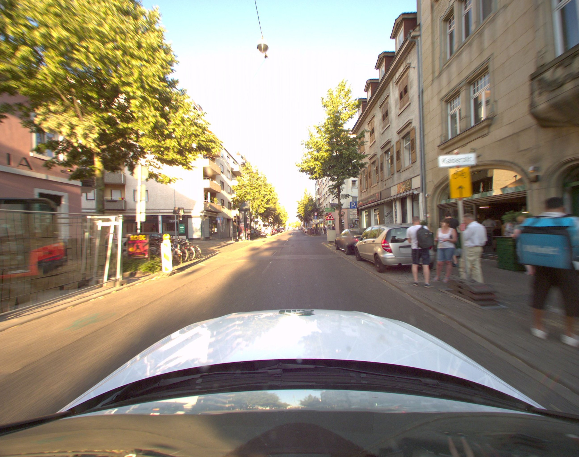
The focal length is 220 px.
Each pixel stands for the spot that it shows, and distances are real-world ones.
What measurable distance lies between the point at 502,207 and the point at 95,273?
61.2ft

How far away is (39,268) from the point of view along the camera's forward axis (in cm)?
531

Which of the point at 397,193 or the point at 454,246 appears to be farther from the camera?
the point at 397,193

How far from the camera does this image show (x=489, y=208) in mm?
11738

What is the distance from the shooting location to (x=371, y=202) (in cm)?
1974

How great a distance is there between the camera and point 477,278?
5008mm

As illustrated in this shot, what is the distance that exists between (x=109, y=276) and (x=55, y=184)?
815 cm

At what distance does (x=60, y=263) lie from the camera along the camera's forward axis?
5744mm

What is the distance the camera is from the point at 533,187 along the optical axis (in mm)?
6611

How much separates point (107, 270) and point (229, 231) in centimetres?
3361

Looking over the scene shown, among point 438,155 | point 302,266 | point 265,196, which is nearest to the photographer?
point 438,155

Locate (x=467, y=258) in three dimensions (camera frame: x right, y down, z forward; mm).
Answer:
(4034, 717, 5019)

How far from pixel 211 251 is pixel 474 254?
49.1 ft

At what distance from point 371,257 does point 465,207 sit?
7.35 metres

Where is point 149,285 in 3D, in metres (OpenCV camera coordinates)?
(-4.63, 1.87, 6.99)

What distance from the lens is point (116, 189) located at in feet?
83.6

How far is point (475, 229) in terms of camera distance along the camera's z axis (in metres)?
4.87

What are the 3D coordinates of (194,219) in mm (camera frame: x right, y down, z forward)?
(-12896, -937, 28055)

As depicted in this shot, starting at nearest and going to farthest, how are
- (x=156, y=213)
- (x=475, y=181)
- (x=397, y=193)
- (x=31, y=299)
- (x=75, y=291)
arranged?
(x=31, y=299)
(x=75, y=291)
(x=475, y=181)
(x=397, y=193)
(x=156, y=213)

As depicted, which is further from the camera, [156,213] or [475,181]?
[156,213]

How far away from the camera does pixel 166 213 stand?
88.0ft

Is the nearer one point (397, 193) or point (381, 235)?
point (381, 235)

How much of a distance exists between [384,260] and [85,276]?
8787mm
